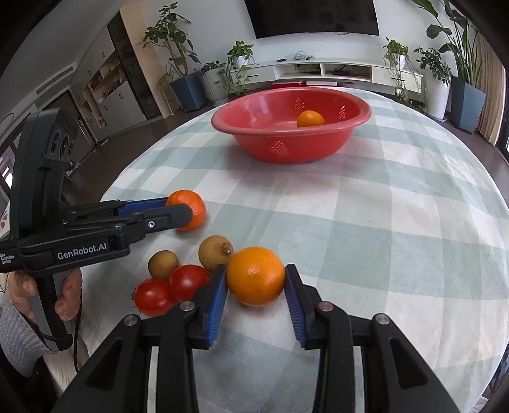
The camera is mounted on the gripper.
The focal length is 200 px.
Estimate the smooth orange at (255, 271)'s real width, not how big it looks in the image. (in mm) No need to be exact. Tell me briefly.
About 34 millimeters, judging by the image.
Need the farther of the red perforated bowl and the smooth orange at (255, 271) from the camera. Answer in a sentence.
It's the red perforated bowl.
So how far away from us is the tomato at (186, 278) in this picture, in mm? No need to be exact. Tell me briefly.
120 millimeters.
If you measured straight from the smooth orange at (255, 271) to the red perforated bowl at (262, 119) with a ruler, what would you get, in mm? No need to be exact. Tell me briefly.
Approximately 257 millimeters.
